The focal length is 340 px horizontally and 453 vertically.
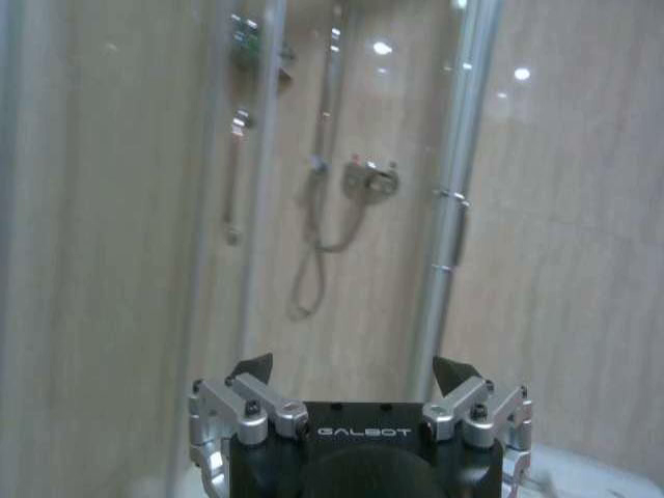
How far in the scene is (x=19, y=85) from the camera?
0.638 meters

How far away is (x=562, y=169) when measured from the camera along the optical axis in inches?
49.73

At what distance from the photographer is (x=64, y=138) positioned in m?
0.705

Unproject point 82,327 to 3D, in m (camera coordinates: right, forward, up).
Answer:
(-0.562, 0.733, -0.127)

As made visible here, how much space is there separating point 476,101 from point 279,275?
87.8 centimetres

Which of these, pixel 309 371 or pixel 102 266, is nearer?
pixel 102 266

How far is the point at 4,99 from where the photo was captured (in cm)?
64.5

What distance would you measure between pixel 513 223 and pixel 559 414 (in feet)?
1.903

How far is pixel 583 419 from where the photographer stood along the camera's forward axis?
1291mm

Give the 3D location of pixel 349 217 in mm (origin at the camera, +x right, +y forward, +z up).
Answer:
(38, 1363, 99)

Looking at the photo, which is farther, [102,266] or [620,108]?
[620,108]

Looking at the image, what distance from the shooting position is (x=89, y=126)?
72.5cm

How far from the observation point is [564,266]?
1277 millimetres

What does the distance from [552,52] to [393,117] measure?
1.944 feet

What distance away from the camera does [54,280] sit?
72.2 centimetres

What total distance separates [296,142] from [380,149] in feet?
1.110

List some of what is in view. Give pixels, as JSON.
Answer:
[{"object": "shower glass", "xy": [123, 206]}]
